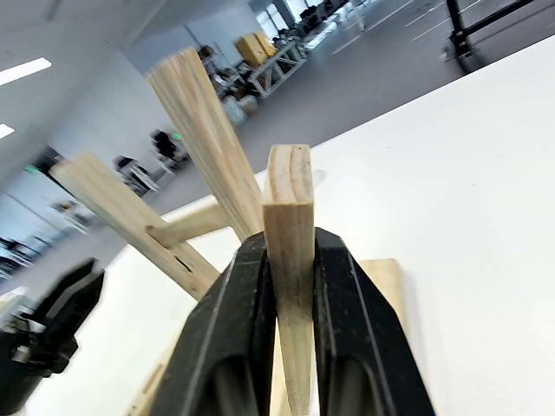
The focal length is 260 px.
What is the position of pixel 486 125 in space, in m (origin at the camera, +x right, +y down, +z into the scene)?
(0.224, -0.108, 0.297)

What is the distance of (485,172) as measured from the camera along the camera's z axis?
0.26m

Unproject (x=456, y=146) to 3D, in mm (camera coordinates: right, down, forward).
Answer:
(193, -85, 303)

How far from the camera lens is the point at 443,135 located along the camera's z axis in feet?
1.08

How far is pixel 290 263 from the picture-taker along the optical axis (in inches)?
2.85

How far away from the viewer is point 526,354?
0.15 metres

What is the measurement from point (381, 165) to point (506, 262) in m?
0.20

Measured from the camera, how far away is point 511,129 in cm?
27.2

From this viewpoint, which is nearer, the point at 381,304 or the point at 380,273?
the point at 381,304

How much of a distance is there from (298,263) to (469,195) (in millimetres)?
247

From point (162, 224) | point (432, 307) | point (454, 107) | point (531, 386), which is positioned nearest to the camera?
point (531, 386)

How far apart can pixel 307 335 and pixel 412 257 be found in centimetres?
18.1

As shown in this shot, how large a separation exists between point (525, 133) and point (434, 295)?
0.20m

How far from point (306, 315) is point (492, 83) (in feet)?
1.37

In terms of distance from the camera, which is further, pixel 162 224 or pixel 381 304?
pixel 162 224

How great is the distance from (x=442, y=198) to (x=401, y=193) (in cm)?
4.7

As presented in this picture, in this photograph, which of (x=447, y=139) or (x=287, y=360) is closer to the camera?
(x=287, y=360)

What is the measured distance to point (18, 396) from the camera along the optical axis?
227 millimetres

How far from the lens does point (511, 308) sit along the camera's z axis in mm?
172

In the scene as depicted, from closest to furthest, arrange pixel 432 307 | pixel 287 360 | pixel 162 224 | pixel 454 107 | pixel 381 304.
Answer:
pixel 381 304 → pixel 287 360 → pixel 432 307 → pixel 162 224 → pixel 454 107

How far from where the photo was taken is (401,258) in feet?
0.80

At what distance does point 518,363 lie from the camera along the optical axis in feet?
0.50

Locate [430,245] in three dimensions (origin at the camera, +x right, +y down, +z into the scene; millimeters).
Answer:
(127, 22, 235)
